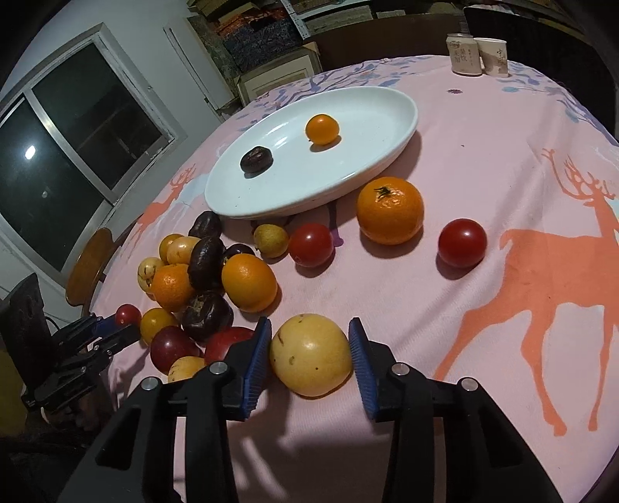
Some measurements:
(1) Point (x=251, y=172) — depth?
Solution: 27.1 cm
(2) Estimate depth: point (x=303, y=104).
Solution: 30.6 cm
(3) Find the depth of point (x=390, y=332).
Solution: 12.0 cm
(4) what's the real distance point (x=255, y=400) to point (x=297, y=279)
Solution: 10.0 cm
